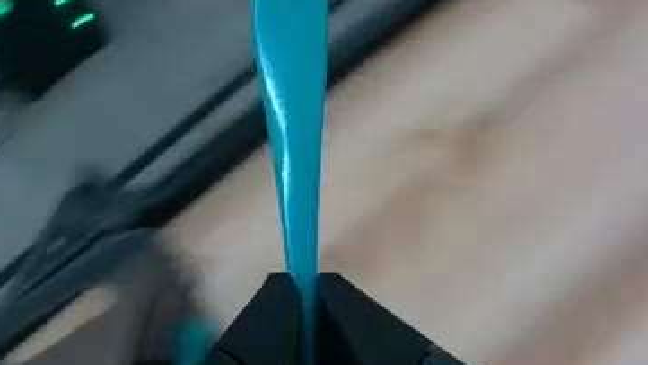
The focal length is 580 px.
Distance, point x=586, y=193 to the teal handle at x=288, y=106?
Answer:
Straight line: 22.6 cm.
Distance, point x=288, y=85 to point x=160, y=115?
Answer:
Straight line: 203.5 cm.
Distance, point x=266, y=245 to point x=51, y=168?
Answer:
Straight line: 202.2 cm.
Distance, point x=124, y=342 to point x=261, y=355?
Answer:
Straight line: 18.9 cm.
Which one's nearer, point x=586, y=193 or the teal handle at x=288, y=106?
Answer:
The closer one is the teal handle at x=288, y=106.
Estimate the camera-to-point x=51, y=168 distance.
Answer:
Depth: 208.9 cm.
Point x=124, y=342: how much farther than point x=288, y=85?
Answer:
It's 13.1 cm deeper.
